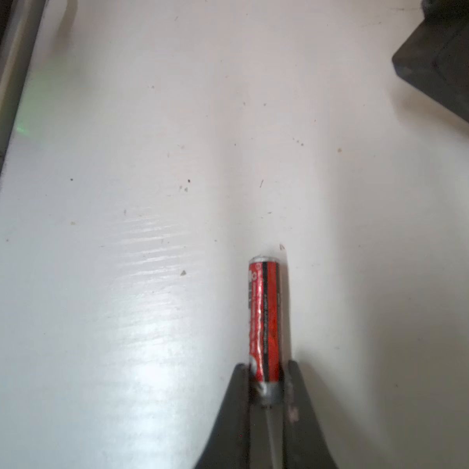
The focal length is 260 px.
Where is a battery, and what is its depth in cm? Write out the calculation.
Position in the image: (264, 266)
Endpoints: (250, 331), (280, 331)
Span in pixels = 280 - 250 = 30 px
True span ≈ 1.1 cm
Distance = focal length · true span / span in pixels = 260 · 1.1 / 30 = 9.5 cm
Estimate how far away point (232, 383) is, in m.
0.080
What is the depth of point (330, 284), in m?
0.109
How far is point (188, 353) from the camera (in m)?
0.102
